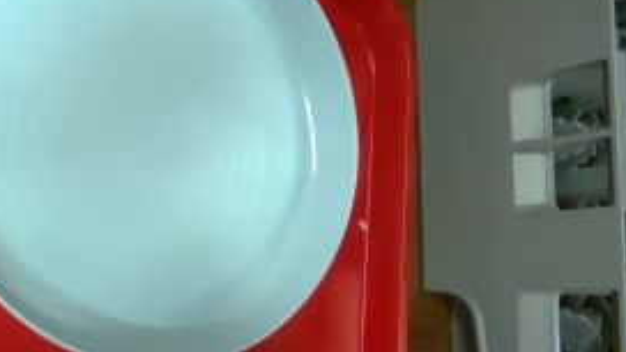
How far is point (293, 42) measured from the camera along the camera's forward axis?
33.6 centimetres

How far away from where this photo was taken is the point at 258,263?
1.042 ft

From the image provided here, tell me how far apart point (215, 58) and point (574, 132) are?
0.163 metres

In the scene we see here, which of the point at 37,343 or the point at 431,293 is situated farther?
the point at 431,293

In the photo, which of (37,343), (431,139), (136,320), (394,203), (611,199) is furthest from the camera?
(431,139)

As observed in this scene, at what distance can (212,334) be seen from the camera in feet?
0.952

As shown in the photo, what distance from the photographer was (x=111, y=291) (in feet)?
0.904

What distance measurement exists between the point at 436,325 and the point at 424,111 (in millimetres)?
112

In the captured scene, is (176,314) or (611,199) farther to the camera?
(611,199)

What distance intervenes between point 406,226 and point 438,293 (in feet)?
0.160

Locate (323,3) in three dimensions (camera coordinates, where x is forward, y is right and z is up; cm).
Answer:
(36.2, 0.3, 8.0)

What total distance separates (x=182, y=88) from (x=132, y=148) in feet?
0.114

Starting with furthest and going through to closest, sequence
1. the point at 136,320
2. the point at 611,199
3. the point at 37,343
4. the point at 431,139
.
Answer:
the point at 431,139
the point at 611,199
the point at 136,320
the point at 37,343

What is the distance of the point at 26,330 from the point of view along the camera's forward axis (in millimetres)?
256

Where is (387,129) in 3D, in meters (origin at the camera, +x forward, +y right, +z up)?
(0.372, 0.034, 0.021)

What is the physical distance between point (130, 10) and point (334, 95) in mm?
96

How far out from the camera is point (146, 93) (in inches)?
11.66

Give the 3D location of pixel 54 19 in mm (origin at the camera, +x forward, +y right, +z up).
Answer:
(275, -97, 58)

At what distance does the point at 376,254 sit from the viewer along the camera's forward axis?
361 mm

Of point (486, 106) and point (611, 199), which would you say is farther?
point (486, 106)

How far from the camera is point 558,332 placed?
0.346 m

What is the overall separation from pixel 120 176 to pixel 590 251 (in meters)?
0.201

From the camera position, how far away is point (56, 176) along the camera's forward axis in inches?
10.57
